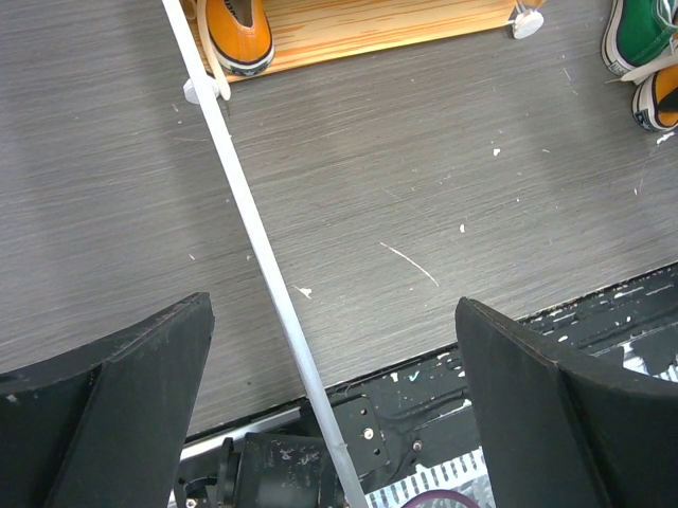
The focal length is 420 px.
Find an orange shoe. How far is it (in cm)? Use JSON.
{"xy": [238, 26], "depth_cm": 38.7}
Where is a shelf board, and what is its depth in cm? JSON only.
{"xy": [314, 31], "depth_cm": 47.0}
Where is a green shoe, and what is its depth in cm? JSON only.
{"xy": [639, 32], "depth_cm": 49.5}
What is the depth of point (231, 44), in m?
0.404
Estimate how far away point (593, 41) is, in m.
0.538
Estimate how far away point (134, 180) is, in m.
0.429
